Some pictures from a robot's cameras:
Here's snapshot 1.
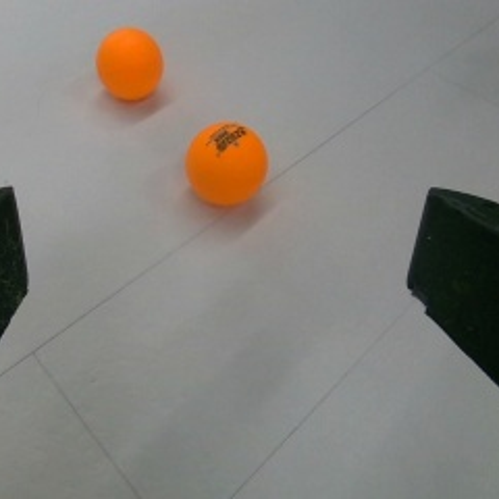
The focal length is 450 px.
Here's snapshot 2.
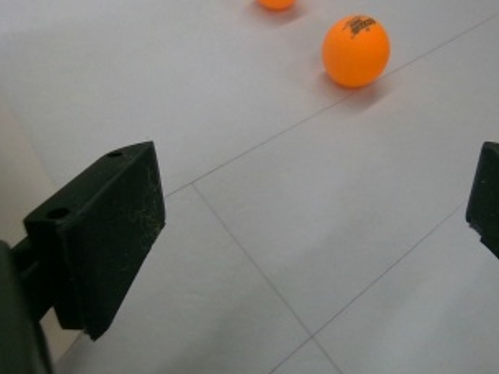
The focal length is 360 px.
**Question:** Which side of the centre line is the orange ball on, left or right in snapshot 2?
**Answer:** right

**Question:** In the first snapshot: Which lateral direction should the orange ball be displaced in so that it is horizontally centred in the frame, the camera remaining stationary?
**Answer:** right

